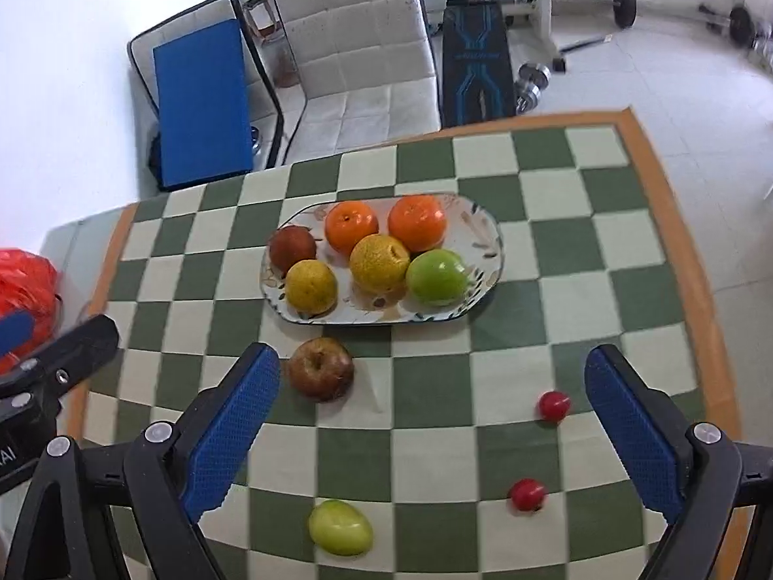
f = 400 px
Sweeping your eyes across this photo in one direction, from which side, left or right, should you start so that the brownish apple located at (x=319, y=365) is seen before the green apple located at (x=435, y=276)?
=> left
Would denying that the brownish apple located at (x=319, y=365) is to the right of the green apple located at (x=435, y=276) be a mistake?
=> no
